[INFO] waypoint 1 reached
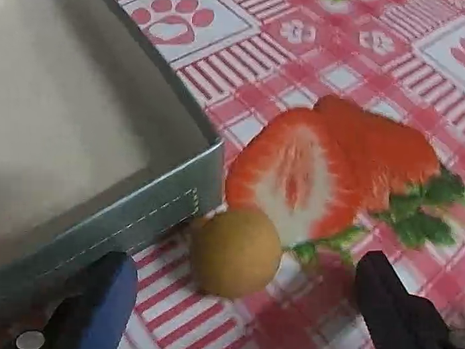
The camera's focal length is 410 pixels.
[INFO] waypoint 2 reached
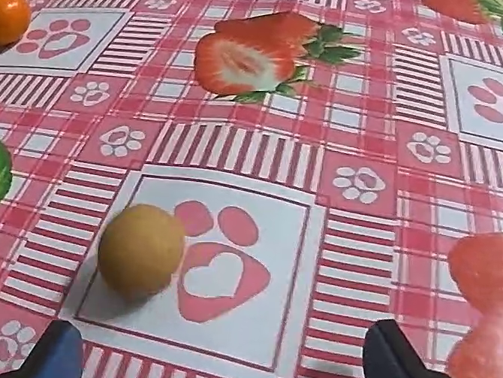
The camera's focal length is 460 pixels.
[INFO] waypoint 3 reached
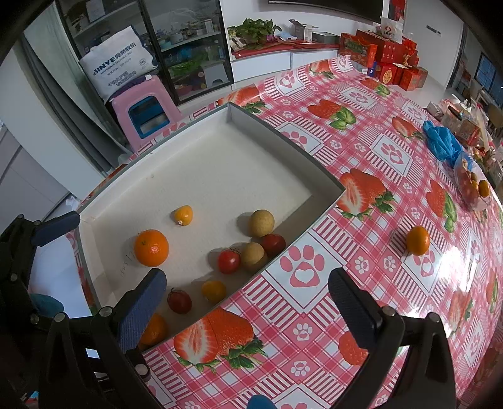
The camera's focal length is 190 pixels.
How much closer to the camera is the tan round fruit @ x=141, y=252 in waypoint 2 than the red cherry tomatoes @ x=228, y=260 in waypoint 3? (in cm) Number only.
4.9
